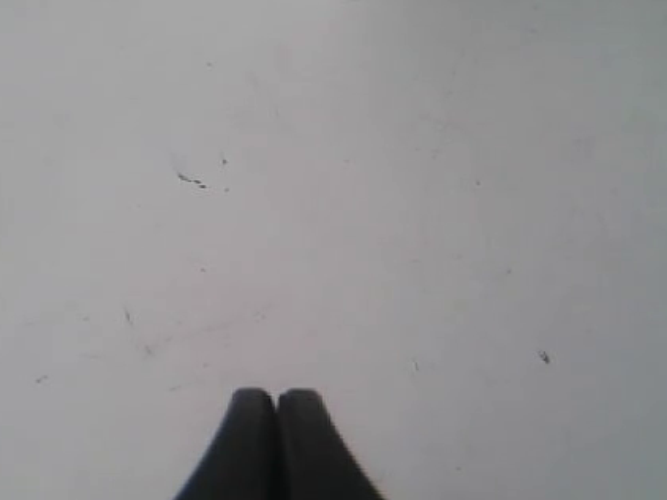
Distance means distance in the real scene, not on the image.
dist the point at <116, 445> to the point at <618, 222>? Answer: ~19.3 cm
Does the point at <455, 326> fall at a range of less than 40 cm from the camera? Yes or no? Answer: Yes.
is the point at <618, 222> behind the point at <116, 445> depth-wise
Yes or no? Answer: Yes.
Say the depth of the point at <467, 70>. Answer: Around 35.9 cm.
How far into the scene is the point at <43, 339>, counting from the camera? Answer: 25.6 cm from the camera.
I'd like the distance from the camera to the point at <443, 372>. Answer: Roughly 24.9 cm.
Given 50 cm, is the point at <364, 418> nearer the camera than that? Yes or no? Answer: Yes.
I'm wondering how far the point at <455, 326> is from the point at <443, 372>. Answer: roughly 1.9 cm
